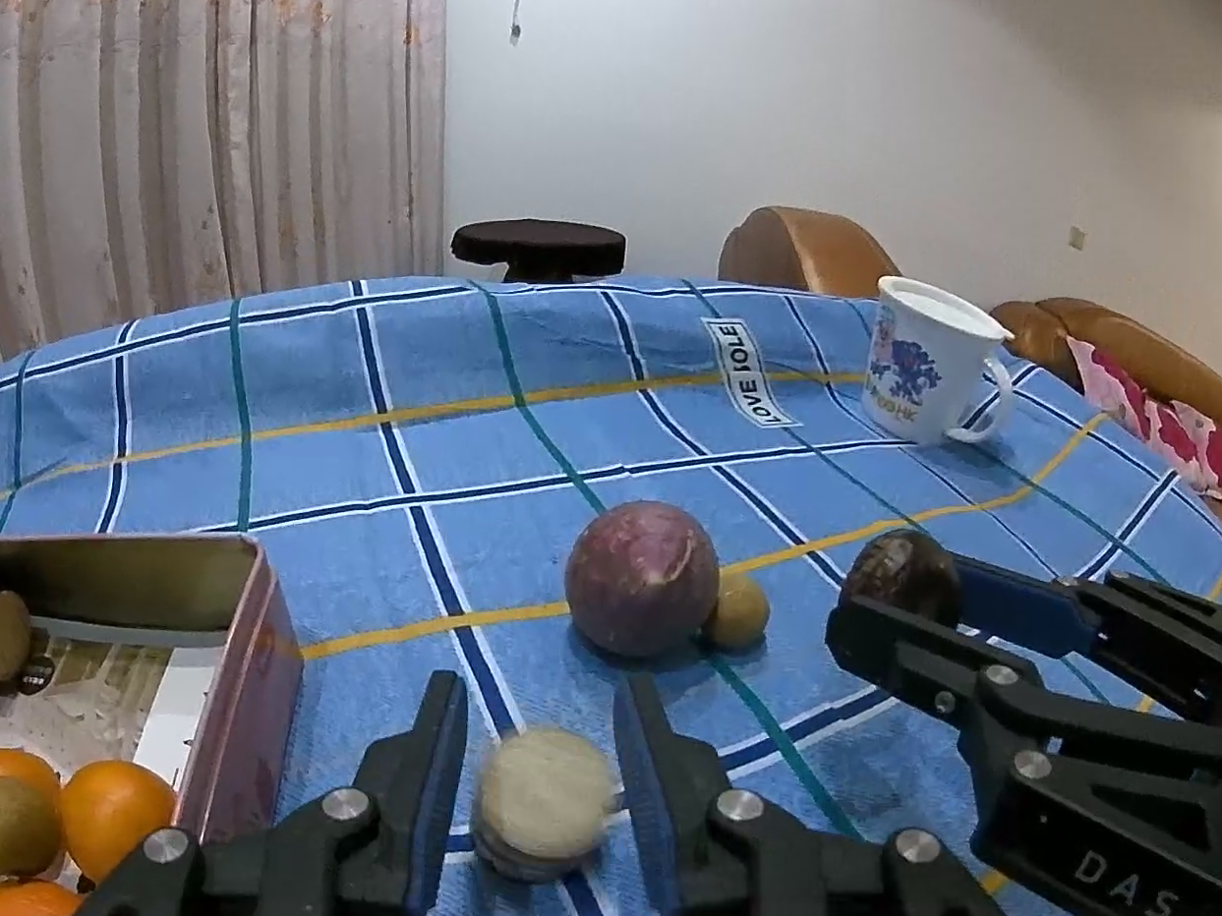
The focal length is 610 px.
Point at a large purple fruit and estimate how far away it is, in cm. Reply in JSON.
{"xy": [640, 569], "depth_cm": 17.4}
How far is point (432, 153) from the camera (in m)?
2.023
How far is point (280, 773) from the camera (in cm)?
15.4
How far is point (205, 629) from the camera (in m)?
0.191
